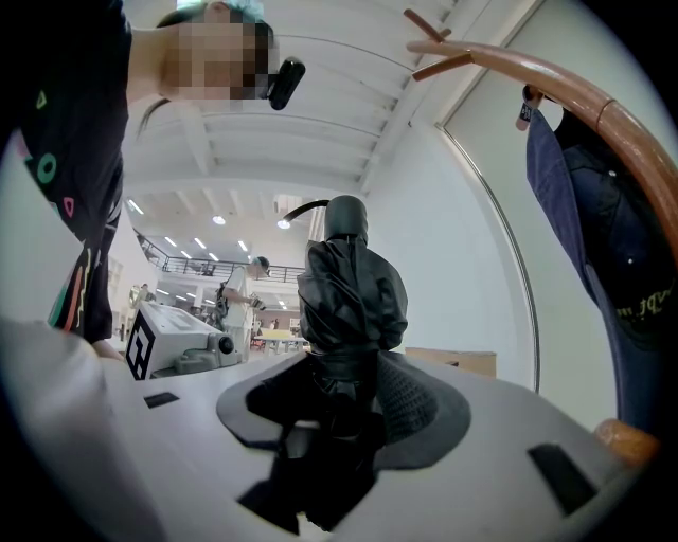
Question: farther from camera: the spot at pixel (277, 173) than the spot at pixel (304, 137)?
[A] Yes
[B] No
Answer: [A]

Question: I'd like the distance from the camera to the spot at pixel (283, 147).
[A] 2.02 m
[B] 1.40 m
Answer: [B]

Question: Tell me how far into the scene the spot at pixel (375, 187) sits, measured from the camera.
[A] 1.64 m
[B] 2.34 m
Answer: [A]

Question: Of the spot at pixel (411, 253) and the spot at pixel (459, 272), which sits deeper in the scene?
[A] the spot at pixel (411, 253)
[B] the spot at pixel (459, 272)
Answer: [A]

Question: What's the depth of the spot at pixel (378, 219) in this frame?
[A] 2.32 m
[B] 1.55 m
[C] 3.48 m
Answer: [B]

